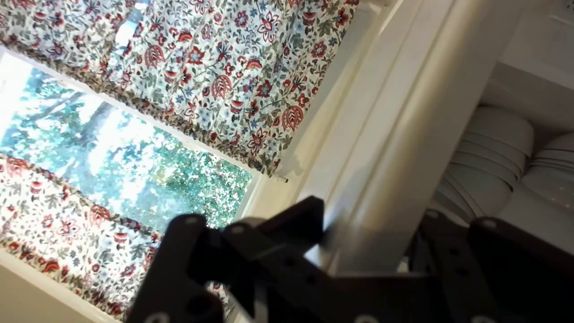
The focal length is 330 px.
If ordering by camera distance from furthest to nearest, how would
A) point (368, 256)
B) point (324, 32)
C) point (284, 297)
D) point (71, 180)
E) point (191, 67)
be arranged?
point (71, 180) > point (191, 67) > point (324, 32) > point (368, 256) > point (284, 297)

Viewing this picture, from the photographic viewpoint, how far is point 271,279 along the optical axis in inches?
3.44

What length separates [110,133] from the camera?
34.50 inches

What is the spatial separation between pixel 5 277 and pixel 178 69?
73.0cm

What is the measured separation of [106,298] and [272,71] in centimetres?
69.6

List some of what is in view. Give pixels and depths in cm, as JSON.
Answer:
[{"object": "floral curtain", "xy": [223, 80], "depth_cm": 79.0}]

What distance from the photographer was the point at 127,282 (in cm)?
81.2

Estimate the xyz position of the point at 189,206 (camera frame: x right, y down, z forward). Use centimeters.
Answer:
(-25.2, 11.4, 83.8)

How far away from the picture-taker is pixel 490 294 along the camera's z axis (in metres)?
0.077

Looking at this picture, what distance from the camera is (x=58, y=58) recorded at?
0.887m

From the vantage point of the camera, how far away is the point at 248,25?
0.775 metres

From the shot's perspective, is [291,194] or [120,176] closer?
[291,194]

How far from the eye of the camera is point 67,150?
89.1 centimetres

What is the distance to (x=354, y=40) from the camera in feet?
2.385

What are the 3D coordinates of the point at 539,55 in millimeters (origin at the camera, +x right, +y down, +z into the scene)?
(545, -231, 715)

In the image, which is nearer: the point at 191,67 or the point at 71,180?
the point at 191,67

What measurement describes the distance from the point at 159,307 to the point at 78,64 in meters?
1.002

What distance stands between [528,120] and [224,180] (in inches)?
25.51
